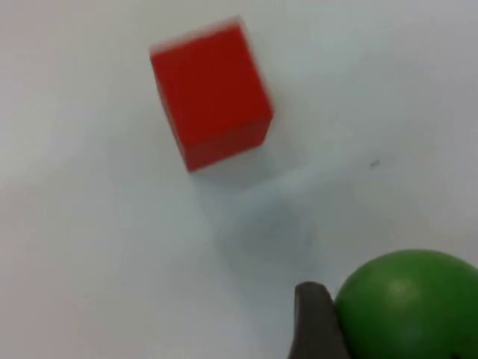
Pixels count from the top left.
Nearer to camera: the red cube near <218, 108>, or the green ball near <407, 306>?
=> The green ball
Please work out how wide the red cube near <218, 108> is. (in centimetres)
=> About 4.3 cm
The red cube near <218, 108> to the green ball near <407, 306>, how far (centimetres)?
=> About 12.2 cm
